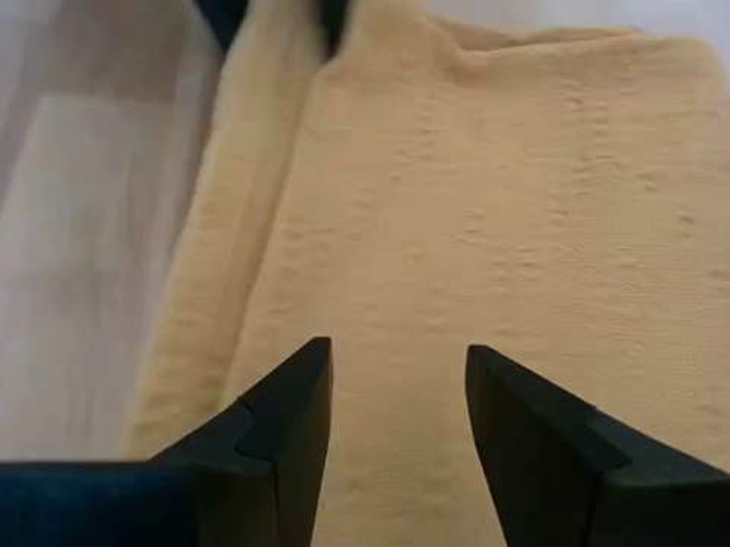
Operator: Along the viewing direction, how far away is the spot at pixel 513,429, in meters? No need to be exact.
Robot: 0.08 meters
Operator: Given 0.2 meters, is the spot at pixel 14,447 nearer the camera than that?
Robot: yes
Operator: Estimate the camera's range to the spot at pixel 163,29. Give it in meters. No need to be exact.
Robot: 0.19 meters
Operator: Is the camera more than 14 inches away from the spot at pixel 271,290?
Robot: no
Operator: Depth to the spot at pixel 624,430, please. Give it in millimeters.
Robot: 69 millimeters
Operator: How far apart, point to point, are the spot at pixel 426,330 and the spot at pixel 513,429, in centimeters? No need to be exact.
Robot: 8 centimeters
